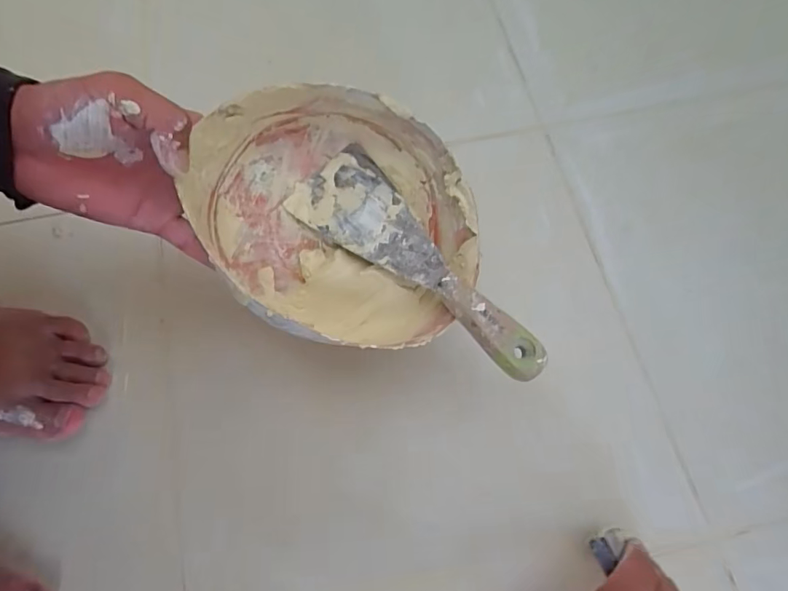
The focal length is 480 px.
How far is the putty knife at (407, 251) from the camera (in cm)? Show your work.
Opposite edges: (304, 181), (547, 362)
True span across the view ≈ 20.8 cm
Span in the image = √((547 − 304)² + (362 − 181)²) = 303 px
Distance from the camera = focal length × true span ÷ span in the image = 480 × 20.8 ÷ 303 = 33.0 cm
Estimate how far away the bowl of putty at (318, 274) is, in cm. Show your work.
Opposite edges: (184, 214), (478, 216)
True span across the view ≈ 20.9 cm
Span in the image = √((478 − 184)² + (216 − 214)²) = 294 px
Distance from the camera = focal length × true span ÷ span in the image = 480 × 20.9 ÷ 294 = 34.1 cm
